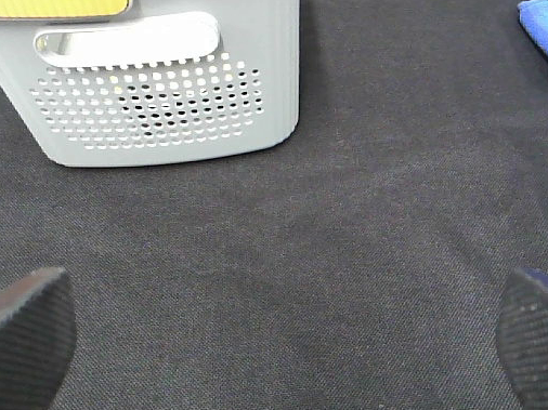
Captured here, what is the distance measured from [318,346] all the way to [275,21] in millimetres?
205

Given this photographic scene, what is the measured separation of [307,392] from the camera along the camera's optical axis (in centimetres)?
32.7

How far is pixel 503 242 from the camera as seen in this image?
1.215 ft

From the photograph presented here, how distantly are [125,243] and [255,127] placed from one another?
0.422ft

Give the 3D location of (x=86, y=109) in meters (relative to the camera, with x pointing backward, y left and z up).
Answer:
(-0.376, 0.131, 0.067)

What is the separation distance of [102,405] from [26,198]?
0.182 metres

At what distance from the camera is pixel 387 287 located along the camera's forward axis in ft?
1.178

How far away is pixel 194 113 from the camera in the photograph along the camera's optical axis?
0.384 m

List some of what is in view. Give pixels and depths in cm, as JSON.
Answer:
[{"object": "grey basket", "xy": [160, 91], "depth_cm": 36.2}]

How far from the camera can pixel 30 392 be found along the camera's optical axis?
0.104 m

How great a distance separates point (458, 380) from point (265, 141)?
8.51 inches

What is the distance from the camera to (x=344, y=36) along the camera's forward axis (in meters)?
0.515

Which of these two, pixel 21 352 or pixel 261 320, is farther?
pixel 261 320

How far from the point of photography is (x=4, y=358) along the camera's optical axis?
3.70 inches

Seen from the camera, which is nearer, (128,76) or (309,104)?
(128,76)

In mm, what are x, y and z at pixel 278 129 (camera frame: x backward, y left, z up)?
(-416, -4, 60)

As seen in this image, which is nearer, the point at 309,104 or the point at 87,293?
the point at 87,293

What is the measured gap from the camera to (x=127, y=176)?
1.420ft
